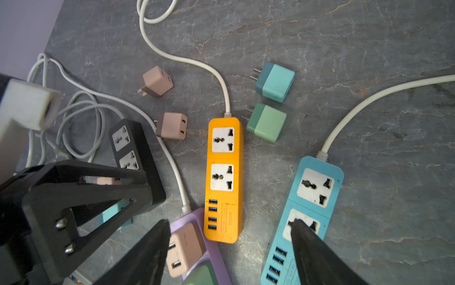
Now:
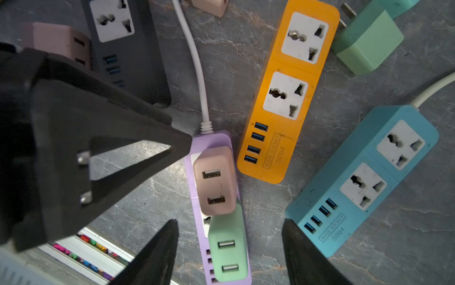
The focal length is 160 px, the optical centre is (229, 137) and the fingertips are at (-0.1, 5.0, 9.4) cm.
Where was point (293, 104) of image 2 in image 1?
[228, 180]
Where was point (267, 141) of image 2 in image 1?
[219, 210]
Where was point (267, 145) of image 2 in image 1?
[219, 213]
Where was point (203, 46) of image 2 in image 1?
[178, 157]
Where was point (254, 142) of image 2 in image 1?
[211, 213]
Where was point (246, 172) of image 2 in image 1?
[211, 238]
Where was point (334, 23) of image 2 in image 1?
[237, 125]
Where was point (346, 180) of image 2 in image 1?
[285, 227]
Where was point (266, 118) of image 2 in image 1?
[215, 195]
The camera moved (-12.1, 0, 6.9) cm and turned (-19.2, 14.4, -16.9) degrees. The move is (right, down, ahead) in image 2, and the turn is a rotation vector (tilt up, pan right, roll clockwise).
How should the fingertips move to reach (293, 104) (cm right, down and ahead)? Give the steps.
In image 1: (228, 180)
Lens distortion: small
With the camera's turn undone = (228, 180) rotated by (19.2, -14.4, 16.9) degrees = (183, 118)
Disparity in x = 183 - 293 = -110 px
Pixels from centre = 183 - 229 = -46 px
Depth = (focal length · move right - pixels from centre · move ahead) / disparity = (160 · (-12.1) - (-46) · 6.9) / (-110) = (-1936 - (-317.4)) / (-110) = -1618.6 / (-110) = 14.7 cm
Right of the camera ≈ 5.9 cm
Down from the camera ≈ -2.8 cm
Offset = (right, down, depth) - fingertips = (5.9, -2.8, 14.7) - (-0.1, 5.0, 9.4) = (6.0, -7.8, 5.3) cm
Would the fingertips close on that exact spot? no
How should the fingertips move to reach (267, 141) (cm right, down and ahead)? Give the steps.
In image 1: (219, 210)
Lens distortion: small
With the camera's turn undone = (219, 210) rotated by (19.2, -14.4, 16.9) degrees = (167, 143)
Disparity in x = 167 - 267 = -100 px
Pixels from centre = 167 - 229 = -62 px
Depth = (focal length · move right - pixels from centre · move ahead) / disparity = (160 · (-12.1) - (-62) · 6.9) / (-100) = (-1936 - (-427.8)) / (-100) = -1508.2 / (-100) = 15.1 cm
Right of the camera = (x - centre x) · depth / focal length = (267 - 229) · 15.1 / 160 = 3.6 cm
Down from the camera = (y - centre y) · depth / focal length = (141 - 137) · 15.1 / 160 = 0.4 cm
Offset = (right, down, depth) - fingertips = (3.6, 0.4, 15.1) - (-0.1, 5.0, 9.4) = (3.7, -4.6, 5.7) cm
Would the fingertips close on that exact spot? no
